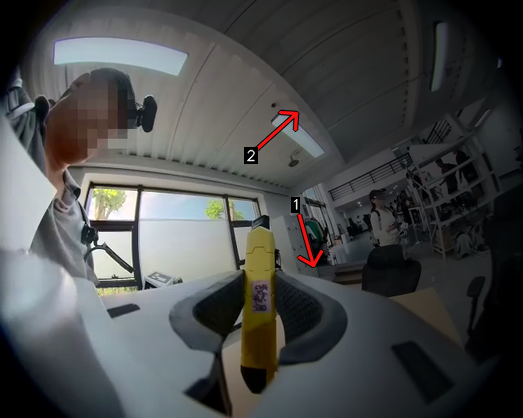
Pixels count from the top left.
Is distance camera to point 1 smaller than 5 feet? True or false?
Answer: False
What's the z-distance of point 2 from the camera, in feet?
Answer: 4.9 feet
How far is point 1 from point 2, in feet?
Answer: 10.9 feet
